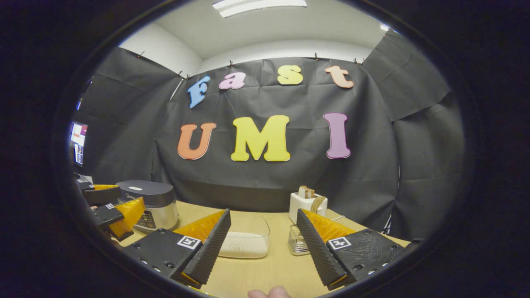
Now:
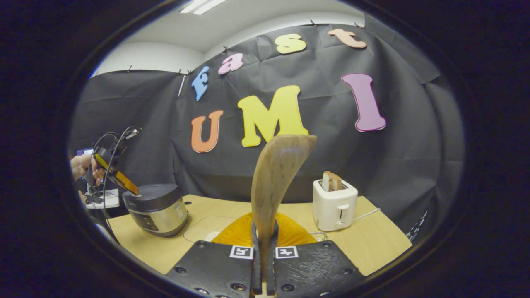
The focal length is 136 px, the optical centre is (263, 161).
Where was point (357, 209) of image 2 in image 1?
[325, 217]
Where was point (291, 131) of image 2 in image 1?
[276, 153]
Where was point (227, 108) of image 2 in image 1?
[221, 123]
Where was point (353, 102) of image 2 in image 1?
[328, 135]
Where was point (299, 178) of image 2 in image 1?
[278, 191]
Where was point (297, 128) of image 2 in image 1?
[281, 152]
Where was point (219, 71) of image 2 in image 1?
[220, 85]
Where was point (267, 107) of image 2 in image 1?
[259, 130]
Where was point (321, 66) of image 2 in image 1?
[310, 103]
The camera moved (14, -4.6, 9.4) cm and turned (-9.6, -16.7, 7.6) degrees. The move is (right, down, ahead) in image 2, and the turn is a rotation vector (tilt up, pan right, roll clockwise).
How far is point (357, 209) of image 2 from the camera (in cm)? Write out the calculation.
Match in image 1: (325, 217)
Lens distortion: too large to triangulate
Depth by eye ~ 42.3 cm
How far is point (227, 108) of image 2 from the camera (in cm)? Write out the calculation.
Match in image 1: (221, 123)
Lens distortion: too large to triangulate
Depth by eye ~ 75.1 cm
